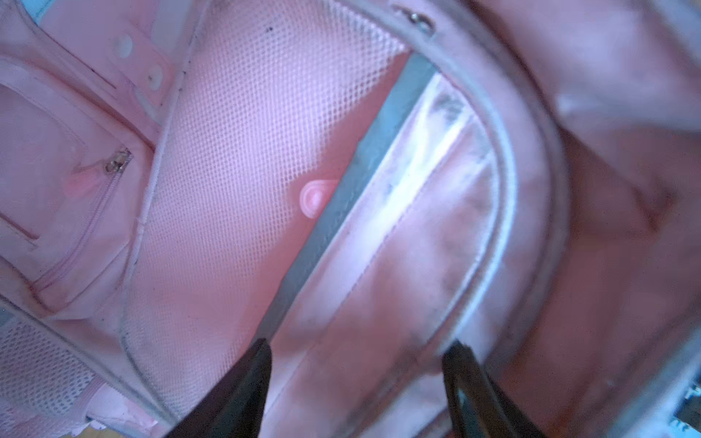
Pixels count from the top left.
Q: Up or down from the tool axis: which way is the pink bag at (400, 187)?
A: up
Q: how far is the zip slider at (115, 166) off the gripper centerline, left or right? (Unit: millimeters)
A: left by 149 millimeters
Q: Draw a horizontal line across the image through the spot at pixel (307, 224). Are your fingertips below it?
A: yes
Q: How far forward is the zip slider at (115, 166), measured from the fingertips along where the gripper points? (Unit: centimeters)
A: about 9.0 centimeters
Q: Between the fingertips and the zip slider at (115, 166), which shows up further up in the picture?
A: the zip slider at (115, 166)
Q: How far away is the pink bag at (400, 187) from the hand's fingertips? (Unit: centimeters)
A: about 6.1 centimeters
